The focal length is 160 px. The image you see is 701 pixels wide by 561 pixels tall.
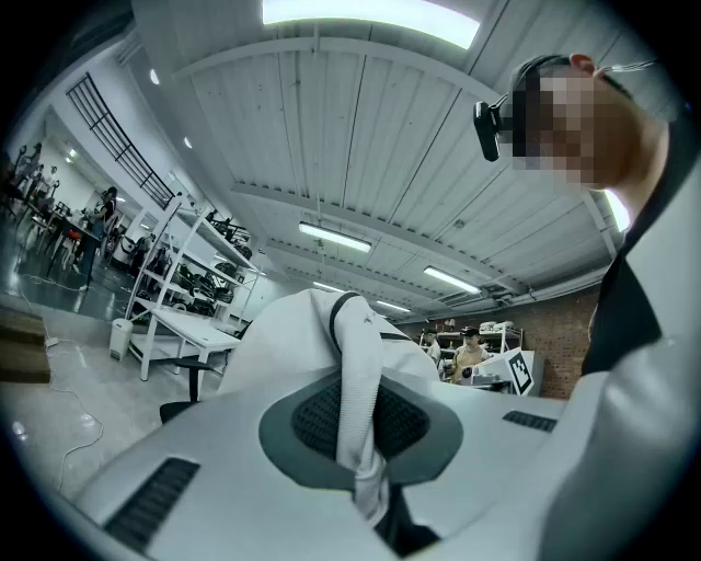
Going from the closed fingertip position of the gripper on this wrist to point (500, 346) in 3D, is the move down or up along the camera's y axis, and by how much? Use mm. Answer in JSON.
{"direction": "down", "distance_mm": 1170}

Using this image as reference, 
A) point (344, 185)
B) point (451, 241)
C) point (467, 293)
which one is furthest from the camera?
point (467, 293)

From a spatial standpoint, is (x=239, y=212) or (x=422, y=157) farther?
(x=239, y=212)

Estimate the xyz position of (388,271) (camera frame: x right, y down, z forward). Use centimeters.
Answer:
(89.3, -27.6, 399.1)

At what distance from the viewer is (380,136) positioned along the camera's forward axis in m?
1.27

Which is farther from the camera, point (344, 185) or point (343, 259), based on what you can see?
point (343, 259)

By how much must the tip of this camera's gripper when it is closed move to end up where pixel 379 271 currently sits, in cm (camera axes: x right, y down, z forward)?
(69.3, -33.8, 403.4)

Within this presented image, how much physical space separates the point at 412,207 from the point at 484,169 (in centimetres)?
98.2

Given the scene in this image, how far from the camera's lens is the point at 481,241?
6.751 feet

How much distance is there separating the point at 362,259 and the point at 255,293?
4.43 meters

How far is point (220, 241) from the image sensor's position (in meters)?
2.08

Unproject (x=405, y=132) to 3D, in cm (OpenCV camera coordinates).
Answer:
(49.2, -137.7, 116.0)

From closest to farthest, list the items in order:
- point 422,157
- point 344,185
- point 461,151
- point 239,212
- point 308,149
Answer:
point 461,151
point 422,157
point 308,149
point 344,185
point 239,212

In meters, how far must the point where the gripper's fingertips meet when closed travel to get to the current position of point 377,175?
2.10

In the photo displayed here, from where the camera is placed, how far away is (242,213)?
2.86 m

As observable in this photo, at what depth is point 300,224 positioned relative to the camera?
98.43 inches

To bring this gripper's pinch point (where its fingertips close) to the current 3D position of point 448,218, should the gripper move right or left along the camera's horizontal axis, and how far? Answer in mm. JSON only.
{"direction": "right", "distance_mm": 1280}

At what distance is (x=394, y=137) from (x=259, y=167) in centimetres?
192.7

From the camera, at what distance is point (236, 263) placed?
122.33 inches

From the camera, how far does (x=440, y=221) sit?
2.05m

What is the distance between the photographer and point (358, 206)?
90.29 inches

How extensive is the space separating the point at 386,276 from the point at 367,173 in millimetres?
2867

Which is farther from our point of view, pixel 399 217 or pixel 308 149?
pixel 399 217

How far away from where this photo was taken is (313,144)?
150.6 centimetres

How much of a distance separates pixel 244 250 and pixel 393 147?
2912mm

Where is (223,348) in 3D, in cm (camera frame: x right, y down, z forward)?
(-122.0, 63.7, 128.4)

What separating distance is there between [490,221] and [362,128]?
1.88m
